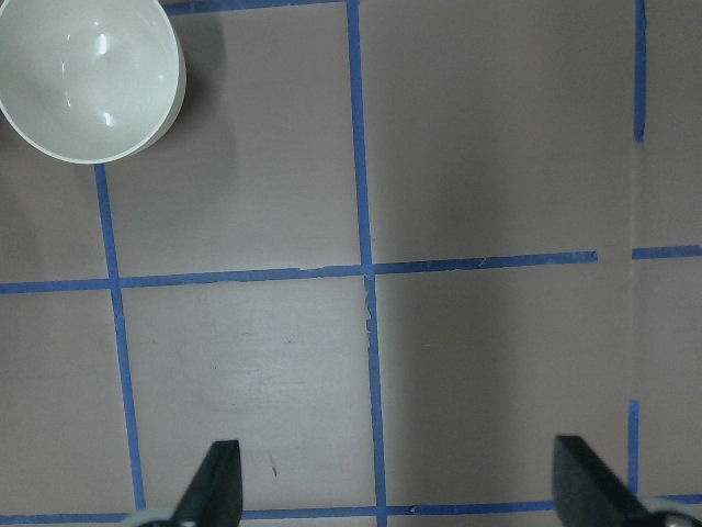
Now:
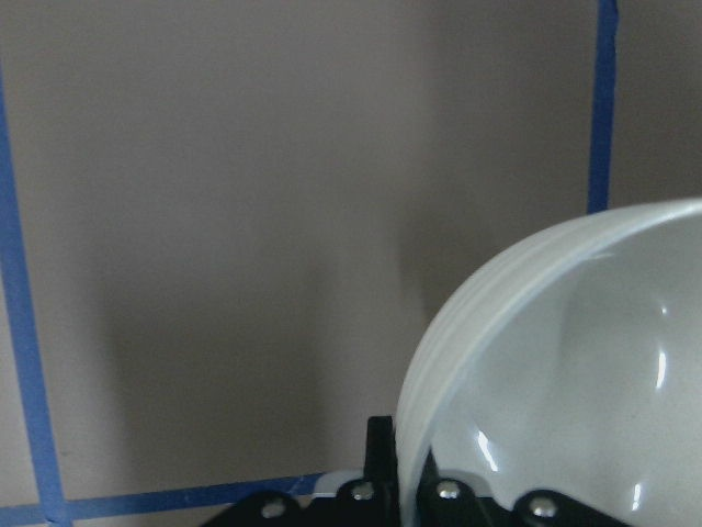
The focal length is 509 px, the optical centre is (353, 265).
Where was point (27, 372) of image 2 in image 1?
[362, 199]
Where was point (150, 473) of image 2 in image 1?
[412, 252]
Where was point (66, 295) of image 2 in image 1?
[382, 163]
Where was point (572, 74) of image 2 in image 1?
[625, 53]
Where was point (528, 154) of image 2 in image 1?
[603, 93]
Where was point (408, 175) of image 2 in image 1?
[542, 104]
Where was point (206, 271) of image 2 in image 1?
[444, 152]
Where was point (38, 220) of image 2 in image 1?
[373, 128]
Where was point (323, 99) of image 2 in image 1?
[502, 70]
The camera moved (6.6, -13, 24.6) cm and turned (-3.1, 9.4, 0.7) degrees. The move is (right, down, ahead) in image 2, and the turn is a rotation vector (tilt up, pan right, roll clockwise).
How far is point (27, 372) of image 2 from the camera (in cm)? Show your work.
In image 1: (362, 199)
Lens distortion: small
With the camera's turn undone = (362, 199) rotated by (3.1, -9.4, -0.7) degrees = (277, 170)
Disparity in x = 277 - 27 = 250 px
Pixels from centre = 277 - 353 = -76 px
Depth = (focal length * move right - pixels from centre * move ahead) / disparity = (509 * 6.6 - (-76) * 24.6) / 250 = (3359.4 - (-1869.6)) / 250 = 5229 / 250 = 20.9 cm
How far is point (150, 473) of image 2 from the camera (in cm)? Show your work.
In image 1: (412, 252)
Lens distortion: small
With the camera's turn undone = (412, 252) rotated by (3.1, -9.4, -0.7) degrees = (328, 224)
Disparity in y = 224 - 473 = -249 px
Pixels from centre = 224 - 265 = -41 px
Depth = (focal length * move down - pixels from centre * move ahead) / disparity = (509 * (-13) - (-41) * 24.6) / (-249) = (-6617 - (-1008.6)) / (-249) = -5608.4 / (-249) = 22.5 cm
